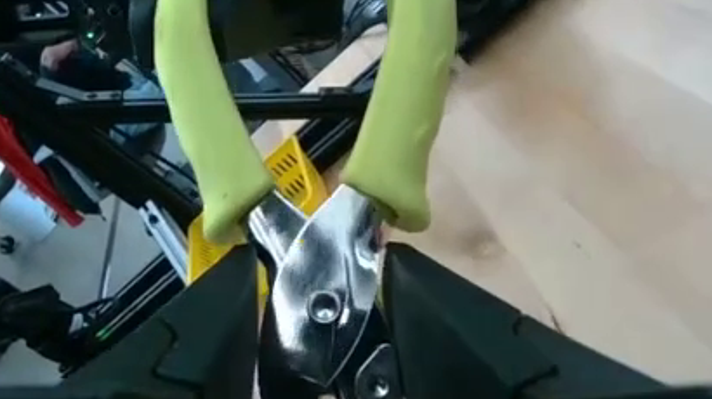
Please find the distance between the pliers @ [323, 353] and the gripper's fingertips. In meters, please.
0.017
